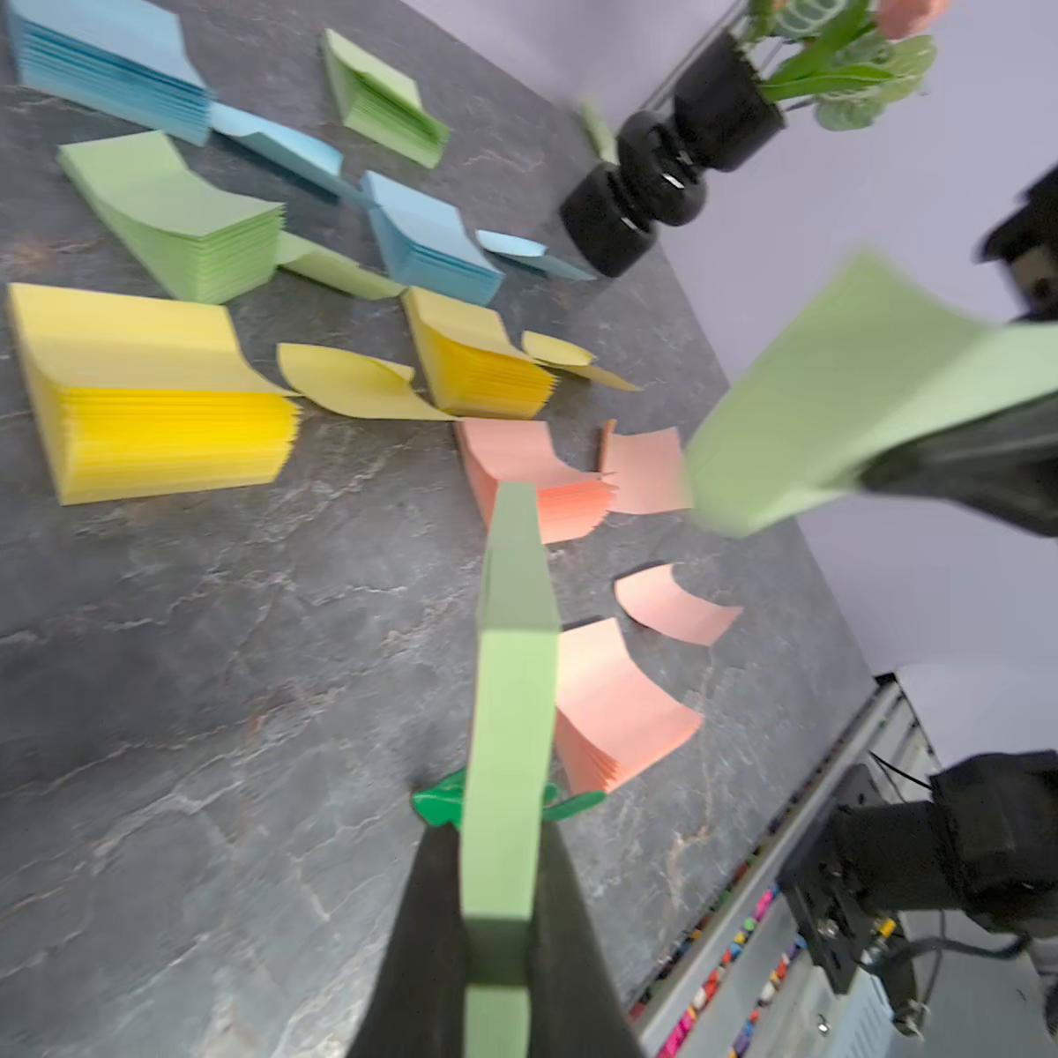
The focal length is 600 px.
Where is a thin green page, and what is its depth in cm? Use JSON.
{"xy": [944, 372], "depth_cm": 8.6}
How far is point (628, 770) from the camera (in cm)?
27.3
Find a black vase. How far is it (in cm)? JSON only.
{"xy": [721, 122], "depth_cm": 48.5}
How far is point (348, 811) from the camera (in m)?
0.22
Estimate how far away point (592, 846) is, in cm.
28.3
